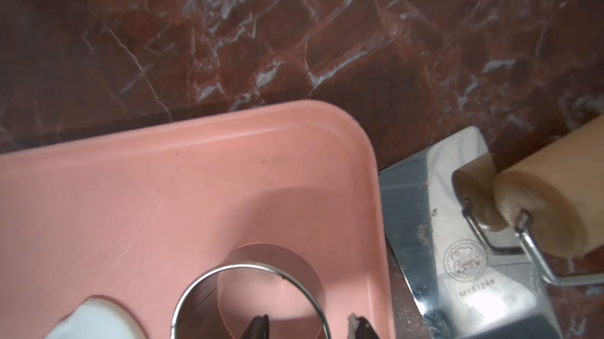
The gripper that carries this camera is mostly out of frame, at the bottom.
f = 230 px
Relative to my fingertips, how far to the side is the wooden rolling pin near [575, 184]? Looks like 4in right.
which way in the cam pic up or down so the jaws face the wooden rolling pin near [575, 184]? I'd say up.
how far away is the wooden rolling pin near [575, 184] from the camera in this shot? About 3in.
